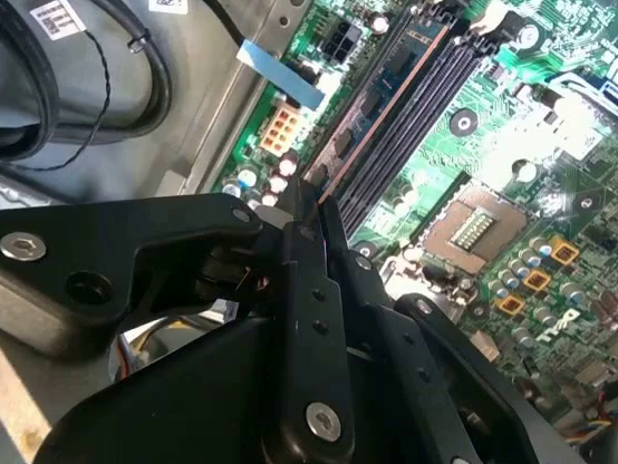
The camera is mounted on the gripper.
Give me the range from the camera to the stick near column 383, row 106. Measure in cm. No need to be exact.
18
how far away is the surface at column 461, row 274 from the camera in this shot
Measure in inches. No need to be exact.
9
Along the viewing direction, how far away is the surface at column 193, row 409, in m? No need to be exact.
0.06
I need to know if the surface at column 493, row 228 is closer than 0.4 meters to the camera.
yes
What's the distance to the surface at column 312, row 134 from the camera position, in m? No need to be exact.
0.18
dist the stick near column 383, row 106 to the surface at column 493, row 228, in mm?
84
